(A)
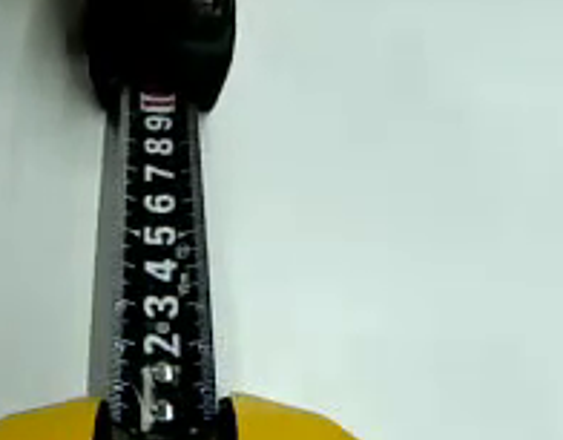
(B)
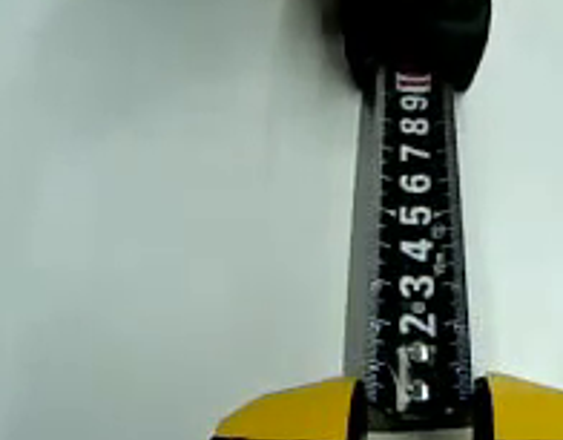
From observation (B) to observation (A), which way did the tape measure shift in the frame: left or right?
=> left
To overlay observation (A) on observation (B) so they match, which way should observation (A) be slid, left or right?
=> right
